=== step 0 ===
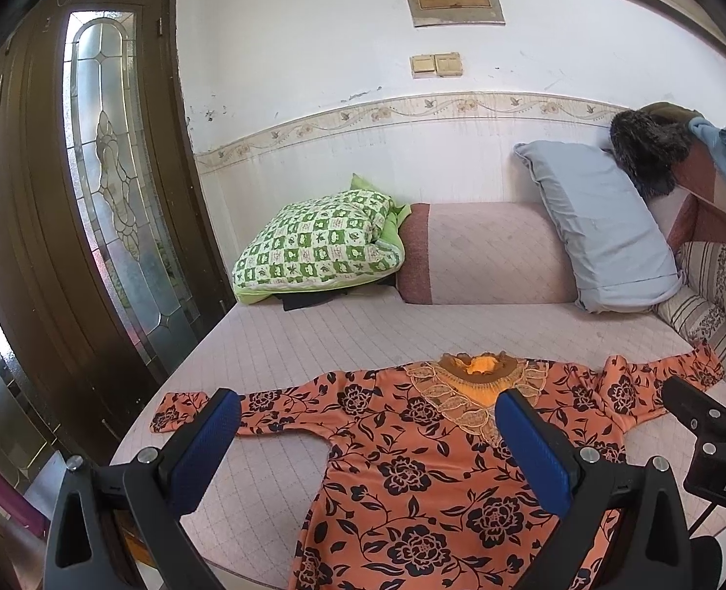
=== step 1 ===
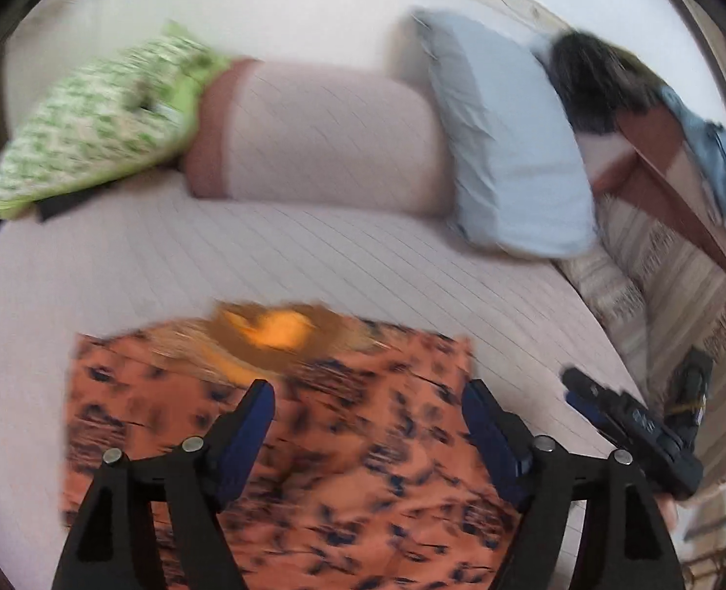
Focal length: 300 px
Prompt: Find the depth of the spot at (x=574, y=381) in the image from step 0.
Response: 38.5 cm.

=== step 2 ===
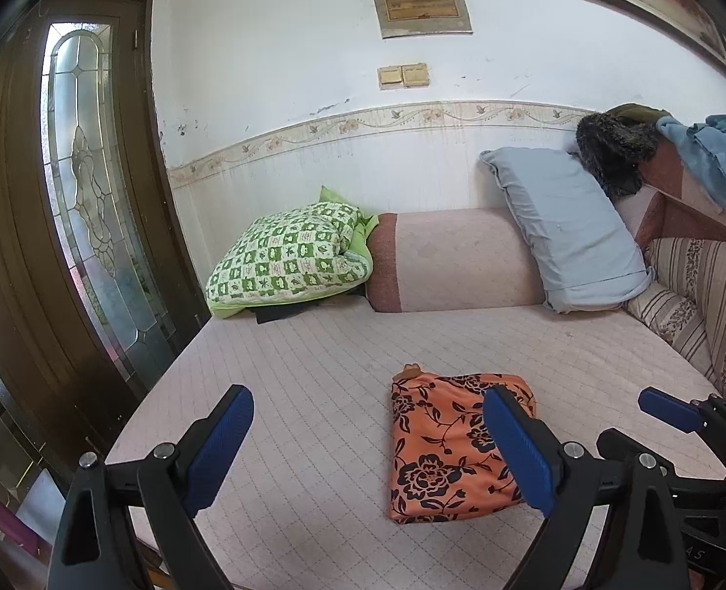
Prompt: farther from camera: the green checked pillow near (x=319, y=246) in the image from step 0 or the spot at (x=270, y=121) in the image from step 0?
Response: The spot at (x=270, y=121) in the image from step 0 is the farther one.

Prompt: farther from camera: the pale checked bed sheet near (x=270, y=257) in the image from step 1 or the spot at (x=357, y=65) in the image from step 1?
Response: The spot at (x=357, y=65) in the image from step 1, by depth.

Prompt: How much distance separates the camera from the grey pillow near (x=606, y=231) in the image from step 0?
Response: It's 52.1 cm away.

